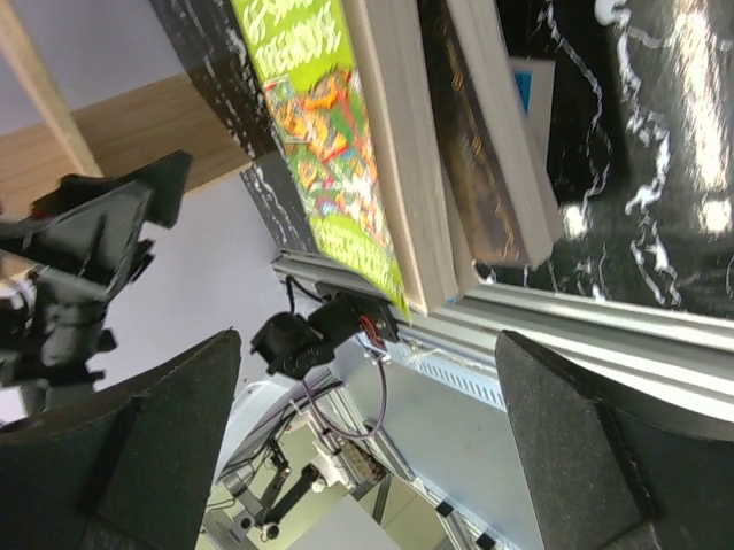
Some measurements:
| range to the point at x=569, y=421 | 9.5 centimetres |
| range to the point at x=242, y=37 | 51.0 centimetres |
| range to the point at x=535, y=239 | 24.7 centimetres |
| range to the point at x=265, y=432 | 95.3 centimetres |
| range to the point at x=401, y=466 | 95.0 centimetres |
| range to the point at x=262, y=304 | 92.7 centimetres |
